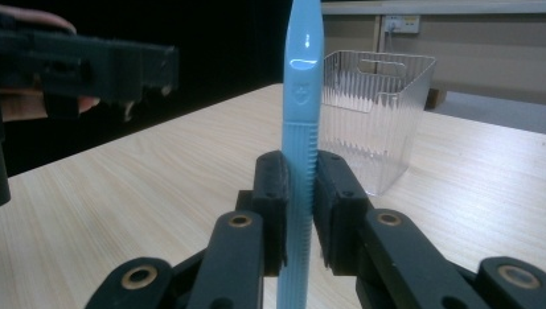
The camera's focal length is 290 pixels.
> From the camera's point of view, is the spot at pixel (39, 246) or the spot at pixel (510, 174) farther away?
The spot at pixel (510, 174).
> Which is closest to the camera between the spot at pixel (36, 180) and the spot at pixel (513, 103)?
The spot at pixel (36, 180).
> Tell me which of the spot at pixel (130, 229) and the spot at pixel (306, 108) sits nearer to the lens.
The spot at pixel (306, 108).
